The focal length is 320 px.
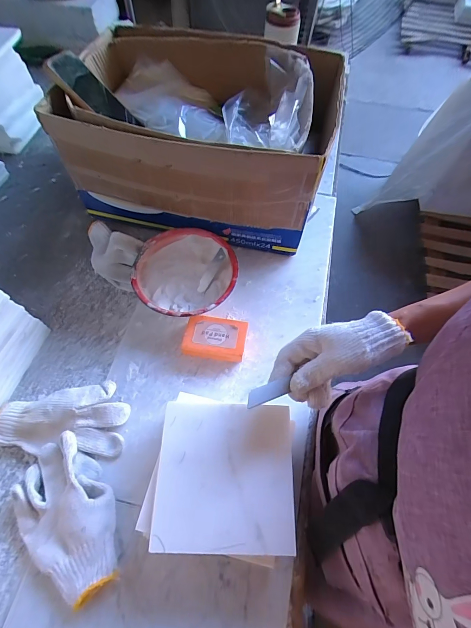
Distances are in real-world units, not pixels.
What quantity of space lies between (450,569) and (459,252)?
151.8 centimetres

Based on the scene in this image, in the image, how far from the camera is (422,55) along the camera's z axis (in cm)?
159.1

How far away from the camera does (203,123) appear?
20.32 inches

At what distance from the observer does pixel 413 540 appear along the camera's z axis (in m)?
0.19

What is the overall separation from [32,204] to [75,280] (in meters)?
0.22

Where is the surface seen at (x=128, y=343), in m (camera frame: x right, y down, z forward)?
(-0.167, 0.045, 0.496)

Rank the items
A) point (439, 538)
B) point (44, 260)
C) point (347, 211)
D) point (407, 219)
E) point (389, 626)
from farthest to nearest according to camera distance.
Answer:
1. point (347, 211)
2. point (407, 219)
3. point (44, 260)
4. point (389, 626)
5. point (439, 538)

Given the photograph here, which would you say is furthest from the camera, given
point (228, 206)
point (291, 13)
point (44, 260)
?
point (291, 13)

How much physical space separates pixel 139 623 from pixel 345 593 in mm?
229

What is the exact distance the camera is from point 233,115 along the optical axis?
0.51m

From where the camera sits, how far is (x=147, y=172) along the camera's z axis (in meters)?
0.47

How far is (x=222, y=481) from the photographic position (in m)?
0.35

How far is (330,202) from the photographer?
25.24 inches

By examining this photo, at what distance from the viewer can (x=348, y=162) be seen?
1554mm

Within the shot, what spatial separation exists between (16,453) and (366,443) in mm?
450

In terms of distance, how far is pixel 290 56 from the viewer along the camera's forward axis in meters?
0.50

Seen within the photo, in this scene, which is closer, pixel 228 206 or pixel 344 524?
pixel 344 524

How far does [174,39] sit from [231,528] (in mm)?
729

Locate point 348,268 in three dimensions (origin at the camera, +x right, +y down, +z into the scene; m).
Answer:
(0.519, -0.210, 1.455)

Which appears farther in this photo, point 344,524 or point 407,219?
point 407,219

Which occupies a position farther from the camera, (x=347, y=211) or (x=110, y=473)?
(x=347, y=211)

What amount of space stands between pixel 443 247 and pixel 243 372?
51.33 inches

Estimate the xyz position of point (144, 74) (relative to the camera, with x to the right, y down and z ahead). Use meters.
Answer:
(-0.157, -0.415, 0.550)
